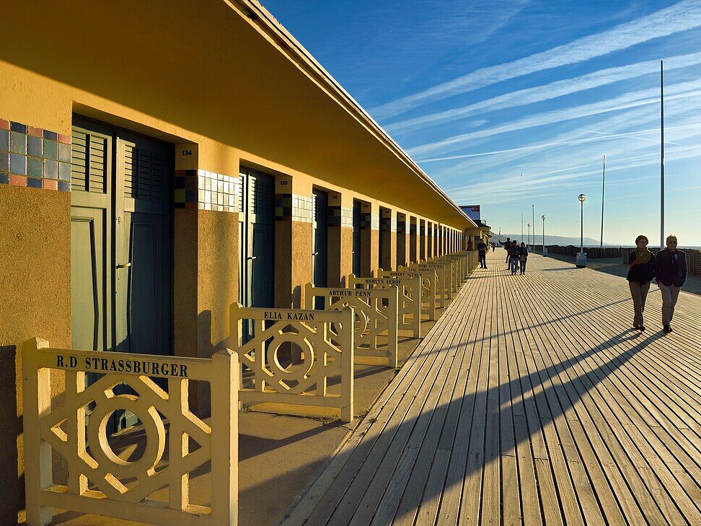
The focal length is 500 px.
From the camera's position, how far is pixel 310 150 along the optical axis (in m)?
7.17

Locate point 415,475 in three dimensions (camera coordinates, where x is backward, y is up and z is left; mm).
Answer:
(-3275, -1381, -420)

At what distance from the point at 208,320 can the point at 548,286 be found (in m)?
15.5

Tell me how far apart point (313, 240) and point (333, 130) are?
7.40 ft

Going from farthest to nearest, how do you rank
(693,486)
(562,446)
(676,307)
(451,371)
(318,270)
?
1. (676,307)
2. (318,270)
3. (451,371)
4. (562,446)
5. (693,486)

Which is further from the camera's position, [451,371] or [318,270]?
[318,270]

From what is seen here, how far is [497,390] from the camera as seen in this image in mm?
5224

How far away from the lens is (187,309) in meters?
4.62

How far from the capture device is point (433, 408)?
4608mm

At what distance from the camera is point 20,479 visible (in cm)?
285

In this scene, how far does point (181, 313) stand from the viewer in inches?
182

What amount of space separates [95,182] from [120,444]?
6.59 feet

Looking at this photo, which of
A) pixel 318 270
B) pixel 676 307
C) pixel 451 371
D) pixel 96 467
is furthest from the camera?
pixel 676 307

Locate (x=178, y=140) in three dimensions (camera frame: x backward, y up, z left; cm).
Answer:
(-453, 110, 155)

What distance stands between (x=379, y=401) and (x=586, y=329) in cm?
585

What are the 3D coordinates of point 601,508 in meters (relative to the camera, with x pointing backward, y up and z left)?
(-2.88, -1.41, -1.44)

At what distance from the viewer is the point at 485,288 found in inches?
662

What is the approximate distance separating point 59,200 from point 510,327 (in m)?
7.89

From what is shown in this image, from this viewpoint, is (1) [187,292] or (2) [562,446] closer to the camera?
(2) [562,446]

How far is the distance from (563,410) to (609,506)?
1.78 m

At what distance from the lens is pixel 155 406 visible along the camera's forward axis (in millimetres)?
2505

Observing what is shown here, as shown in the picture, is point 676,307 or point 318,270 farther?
point 676,307

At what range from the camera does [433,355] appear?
685cm
